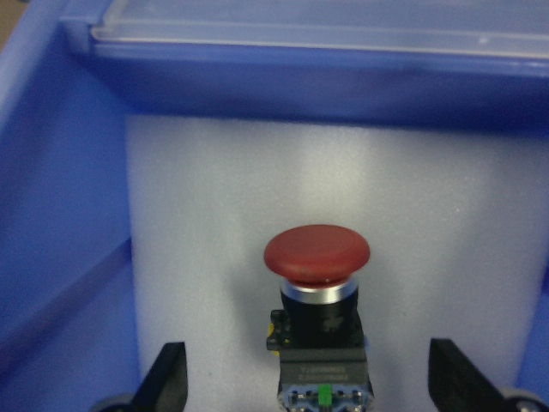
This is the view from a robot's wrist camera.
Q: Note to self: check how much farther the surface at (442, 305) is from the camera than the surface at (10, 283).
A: 0.067 m
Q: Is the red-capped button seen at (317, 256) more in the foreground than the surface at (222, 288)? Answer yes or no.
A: yes
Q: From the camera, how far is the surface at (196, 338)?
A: 0.187 m
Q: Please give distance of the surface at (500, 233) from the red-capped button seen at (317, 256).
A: 0.080 m
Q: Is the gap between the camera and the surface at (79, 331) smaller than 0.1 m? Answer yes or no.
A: no
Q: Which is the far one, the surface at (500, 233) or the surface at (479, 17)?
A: the surface at (500, 233)
